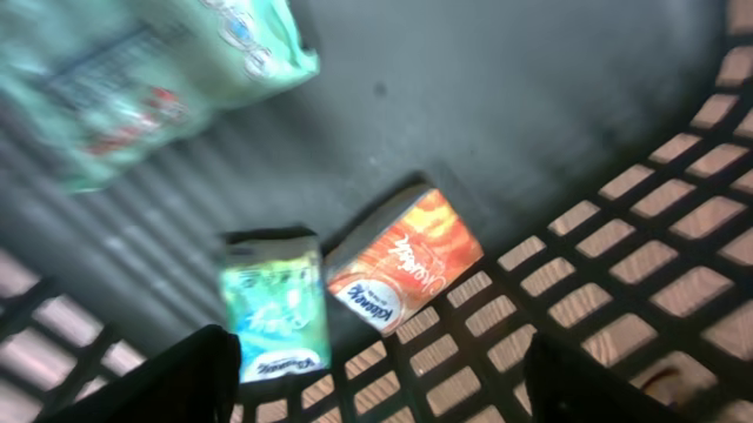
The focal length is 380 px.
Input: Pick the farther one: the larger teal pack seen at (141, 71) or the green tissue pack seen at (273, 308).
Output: green tissue pack
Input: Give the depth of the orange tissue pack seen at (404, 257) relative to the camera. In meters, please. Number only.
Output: 0.200
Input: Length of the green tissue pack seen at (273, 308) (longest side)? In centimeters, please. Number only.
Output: 7.5
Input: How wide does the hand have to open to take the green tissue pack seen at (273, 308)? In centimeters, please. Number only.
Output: 4.9
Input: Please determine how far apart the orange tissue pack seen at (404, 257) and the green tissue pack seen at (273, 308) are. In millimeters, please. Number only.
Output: 71
